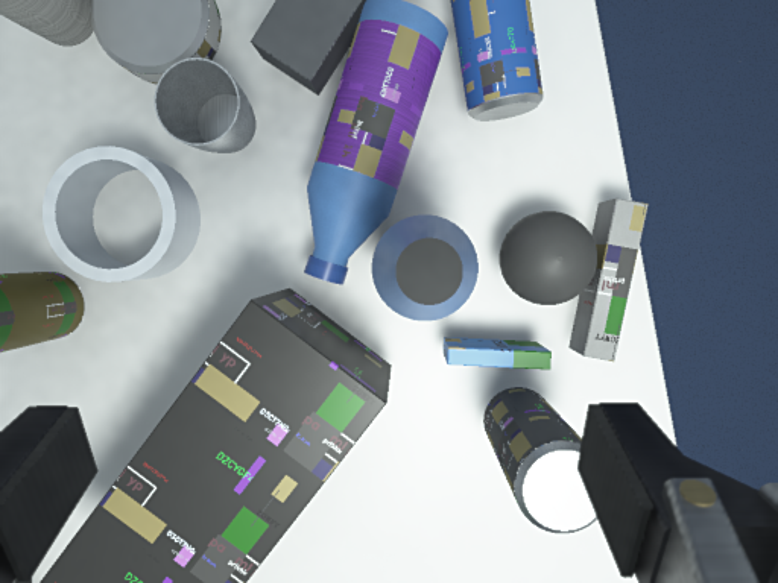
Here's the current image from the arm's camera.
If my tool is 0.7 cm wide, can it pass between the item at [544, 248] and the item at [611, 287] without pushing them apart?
No.
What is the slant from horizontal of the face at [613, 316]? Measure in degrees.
0°.
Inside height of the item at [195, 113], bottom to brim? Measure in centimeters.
6.0 cm.
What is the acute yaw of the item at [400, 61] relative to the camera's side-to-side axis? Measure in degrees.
72°.
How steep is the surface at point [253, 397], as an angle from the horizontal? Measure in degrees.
0°.
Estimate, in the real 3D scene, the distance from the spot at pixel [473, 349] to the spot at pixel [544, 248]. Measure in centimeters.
8.5 cm.
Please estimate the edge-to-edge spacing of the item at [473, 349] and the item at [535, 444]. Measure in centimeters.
2.3 cm.
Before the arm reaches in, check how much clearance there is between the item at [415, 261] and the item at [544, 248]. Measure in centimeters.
2.8 cm.
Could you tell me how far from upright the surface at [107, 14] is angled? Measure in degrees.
90°.
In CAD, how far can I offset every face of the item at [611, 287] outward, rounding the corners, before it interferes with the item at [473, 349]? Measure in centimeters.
2.5 cm.
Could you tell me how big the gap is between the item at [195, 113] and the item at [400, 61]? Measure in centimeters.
5.2 cm.
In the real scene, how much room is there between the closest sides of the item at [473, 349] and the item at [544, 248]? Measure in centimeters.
3.1 cm.
